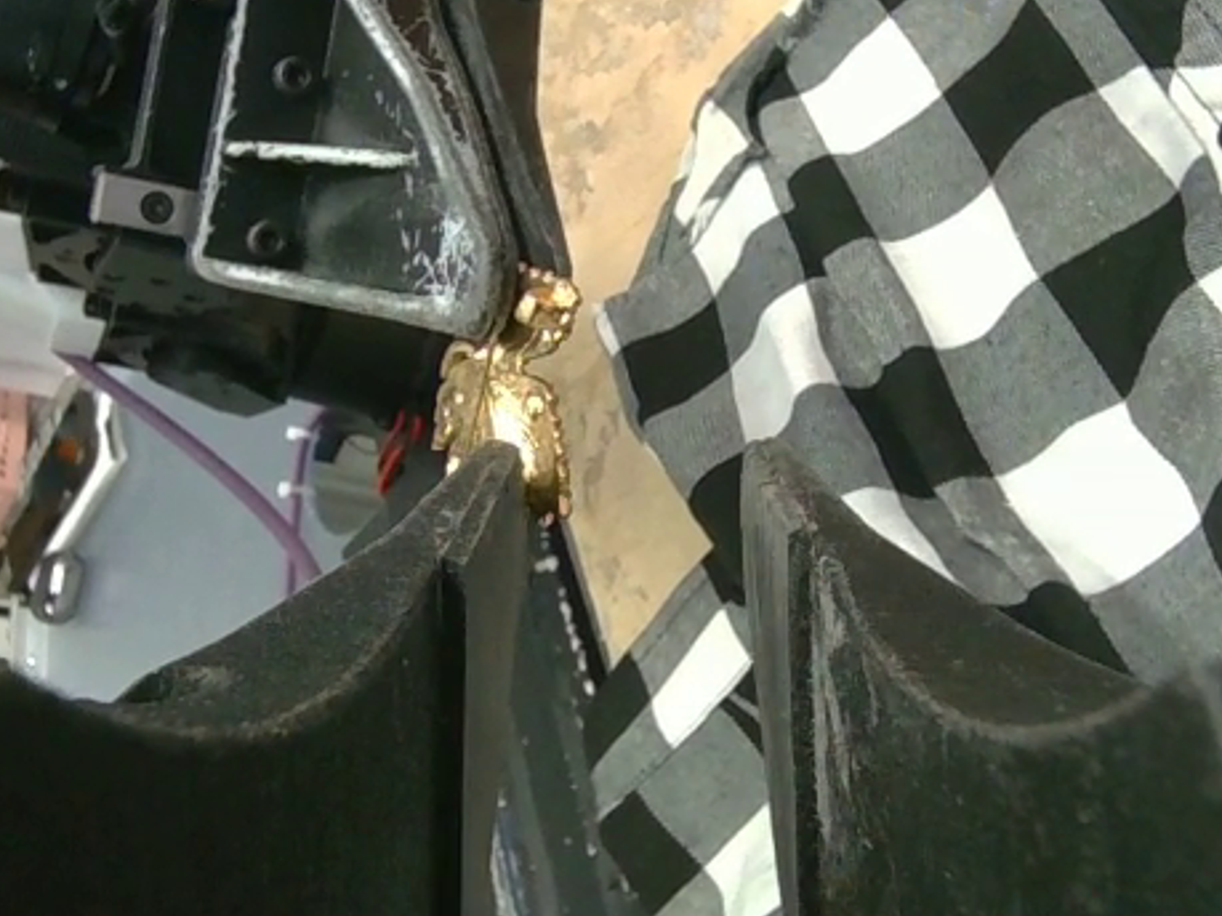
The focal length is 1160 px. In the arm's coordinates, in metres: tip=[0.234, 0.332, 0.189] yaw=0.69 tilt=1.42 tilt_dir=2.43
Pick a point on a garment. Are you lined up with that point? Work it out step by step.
Garment: at (1199, 256)
Going straight down, the gripper lands at: (1208, 632)
Offset right in the image ≈ 0.022 m
Offset up in the image ≈ 0.079 m
Image right, in the arm's axes = (cos(yaw), sin(yaw)) = (cos(0.69), sin(0.69)) = (0.771, 0.637)
Image up, in the arm's axes = (-sin(yaw), cos(yaw)) = (-0.637, 0.771)
Move = offset right × image right + offset up × image up = 0.022 × (0.771, 0.637) + 0.079 × (-0.637, 0.771) = (-0.033, 0.075) m
Target = tip + move = (0.234, 0.332) + (-0.033, 0.075) = (0.201, 0.407) m
Length of the move = √((-0.033)² + 0.075²) = 0.082 m
Lined up (within 0.02 m)? 0.082 ≥ 0.02, so no
